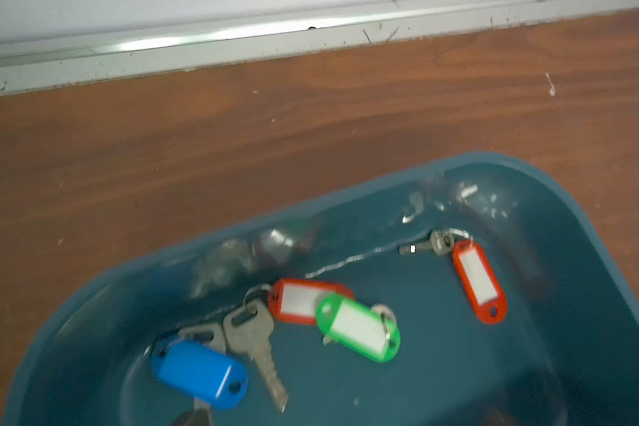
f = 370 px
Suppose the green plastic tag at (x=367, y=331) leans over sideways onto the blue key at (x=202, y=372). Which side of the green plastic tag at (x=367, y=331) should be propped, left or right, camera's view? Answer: Left
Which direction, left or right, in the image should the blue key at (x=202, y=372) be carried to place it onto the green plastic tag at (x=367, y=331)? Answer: Right
